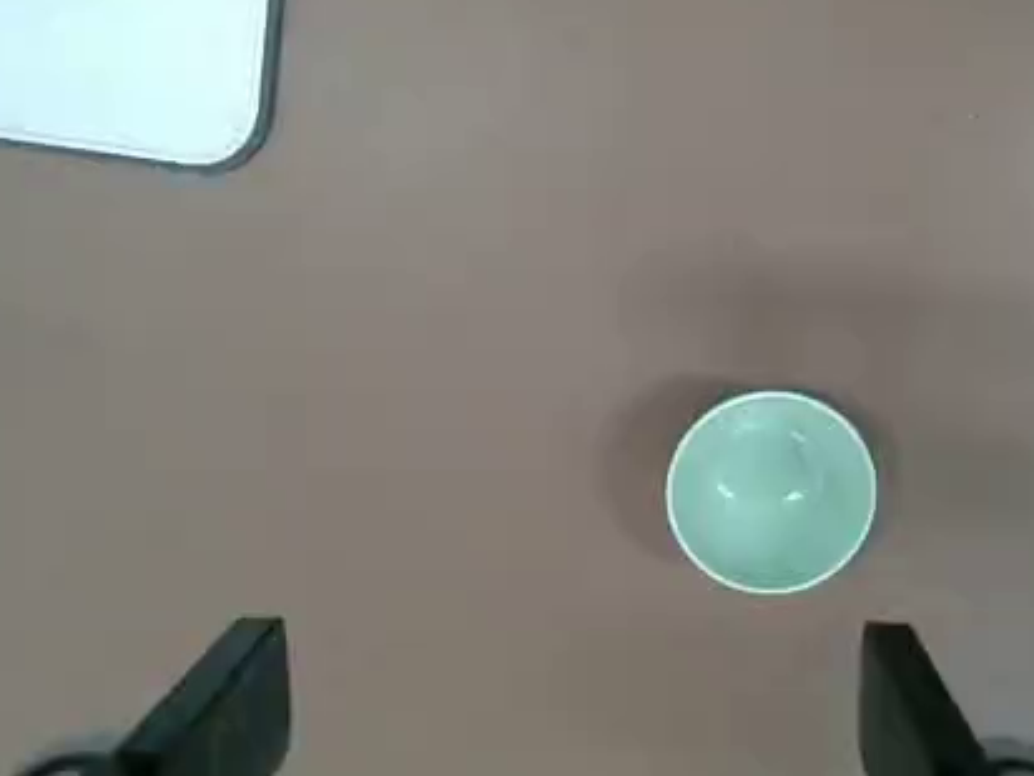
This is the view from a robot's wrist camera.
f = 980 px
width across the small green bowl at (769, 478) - 0.121 meters
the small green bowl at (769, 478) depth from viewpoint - 0.594 meters
